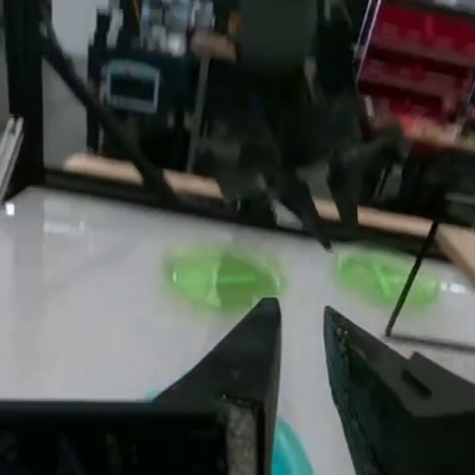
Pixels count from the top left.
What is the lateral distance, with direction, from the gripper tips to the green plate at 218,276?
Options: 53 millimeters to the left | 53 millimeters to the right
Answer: 53 millimeters to the left
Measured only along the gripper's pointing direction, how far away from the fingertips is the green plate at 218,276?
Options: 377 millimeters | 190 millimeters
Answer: 377 millimeters
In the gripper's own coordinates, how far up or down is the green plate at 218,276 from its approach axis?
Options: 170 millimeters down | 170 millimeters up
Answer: 170 millimeters down
